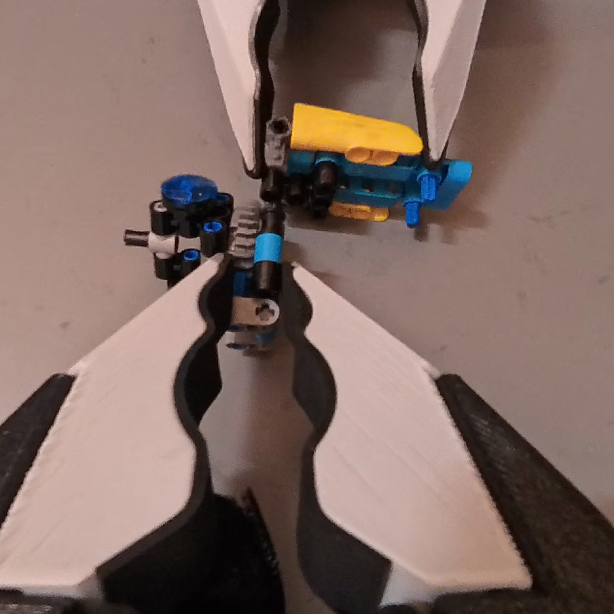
<question>What's the camera depth reading for the surface at <530, 262>? Tell me briefly.</question>
<answer>20.0cm or so.</answer>
<question>In this picture, how far from the camera is the surface at <523, 599>? Tell me briefly.</question>
<answer>Around 6.3cm.</answer>
<question>Which is further off, the surface at <181, 611> or the surface at <438, 611>? Answer in a sentence.</question>
<answer>I think the surface at <181, 611>.</answer>
<question>the depth at the surface at <317, 543>? Answer in a sentence.</question>
<answer>Its depth is about 7.5cm.</answer>
<question>The surface at <493, 541> is how far from the camera? Answer in a sentence.</question>
<answer>I'd say 6.9cm.</answer>
<question>What's the depth to the surface at <361, 553>? Answer in a sentence.</question>
<answer>The camera is 6.8cm from the surface at <361, 553>.</answer>
<question>Length of the straight line joining the surface at <317, 543> and the surface at <361, 553>? Tell me briefly.</question>
<answer>Close to 0.9cm.</answer>
